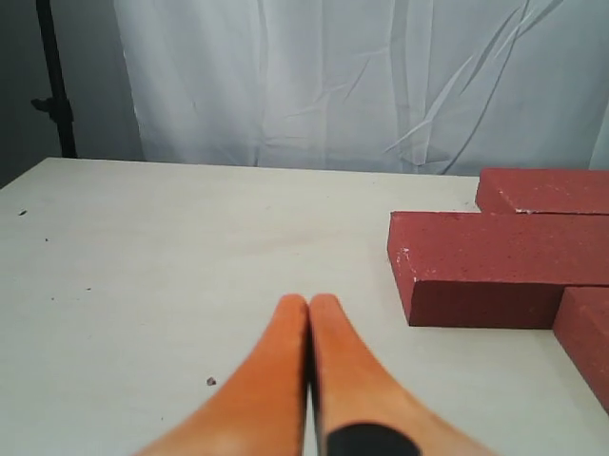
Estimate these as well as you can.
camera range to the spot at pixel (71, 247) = 505 mm
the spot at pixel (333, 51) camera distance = 696 mm
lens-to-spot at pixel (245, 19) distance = 685 mm
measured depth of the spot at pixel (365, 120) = 742 mm
